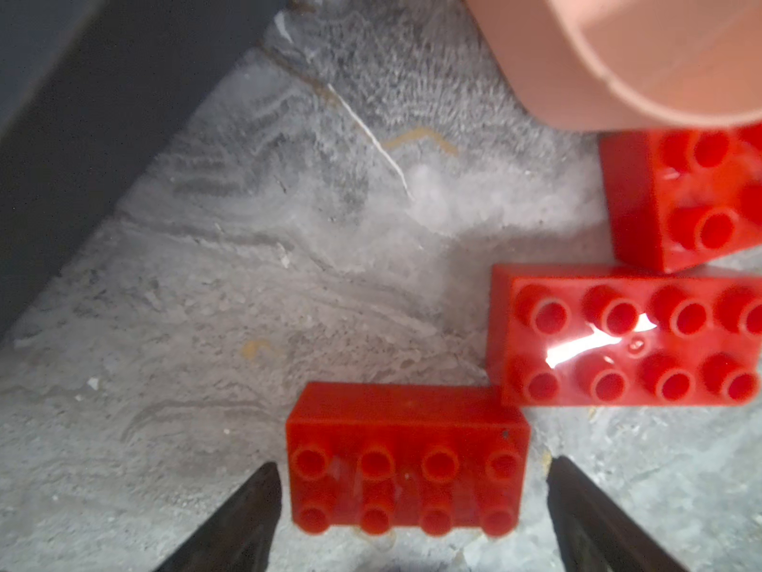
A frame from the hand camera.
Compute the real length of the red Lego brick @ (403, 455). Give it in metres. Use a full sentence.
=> Tip to tip, the red Lego brick @ (403, 455) measures about 0.059m.
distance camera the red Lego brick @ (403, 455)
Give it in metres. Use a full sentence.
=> In camera coordinates, the red Lego brick @ (403, 455) has a depth of 0.083m.
